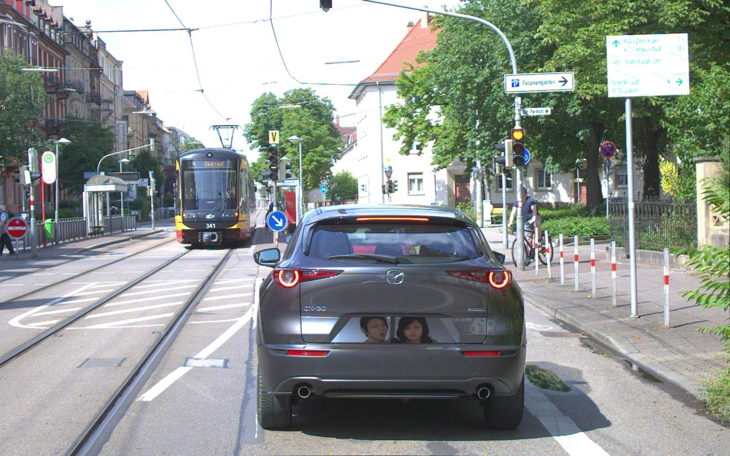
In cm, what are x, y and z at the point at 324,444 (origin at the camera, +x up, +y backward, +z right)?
(-140, -831, -24)

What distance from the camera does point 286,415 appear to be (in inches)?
337

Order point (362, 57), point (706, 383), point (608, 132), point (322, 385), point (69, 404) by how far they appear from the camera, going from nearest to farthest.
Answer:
1. point (322, 385)
2. point (69, 404)
3. point (706, 383)
4. point (608, 132)
5. point (362, 57)

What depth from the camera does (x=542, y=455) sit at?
26.4 feet

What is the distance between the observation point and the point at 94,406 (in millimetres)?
9738

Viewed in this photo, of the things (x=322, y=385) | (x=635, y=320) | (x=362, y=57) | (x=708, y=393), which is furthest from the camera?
(x=362, y=57)

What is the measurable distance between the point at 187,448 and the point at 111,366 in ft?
13.9

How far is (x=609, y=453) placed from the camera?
27.0ft

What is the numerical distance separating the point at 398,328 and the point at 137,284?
17.9 meters

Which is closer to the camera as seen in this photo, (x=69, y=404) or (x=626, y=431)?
(x=626, y=431)

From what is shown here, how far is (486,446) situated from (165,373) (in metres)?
4.13

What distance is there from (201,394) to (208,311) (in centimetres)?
782

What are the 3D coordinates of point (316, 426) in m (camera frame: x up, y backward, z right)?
(-1.31, -8.45, -0.30)

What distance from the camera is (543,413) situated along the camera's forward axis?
986cm

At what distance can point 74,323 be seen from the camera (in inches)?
662

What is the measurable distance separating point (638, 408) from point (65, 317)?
390 inches

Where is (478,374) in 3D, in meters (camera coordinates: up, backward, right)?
(-0.94, -8.12, 0.72)

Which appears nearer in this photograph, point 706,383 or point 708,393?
point 708,393

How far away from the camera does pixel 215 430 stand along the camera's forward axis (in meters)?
8.57

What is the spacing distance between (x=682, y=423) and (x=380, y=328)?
8.81 ft

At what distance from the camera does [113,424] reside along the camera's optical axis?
9117 millimetres

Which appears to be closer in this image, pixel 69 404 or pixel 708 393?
pixel 69 404

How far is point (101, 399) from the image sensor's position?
10.2 m
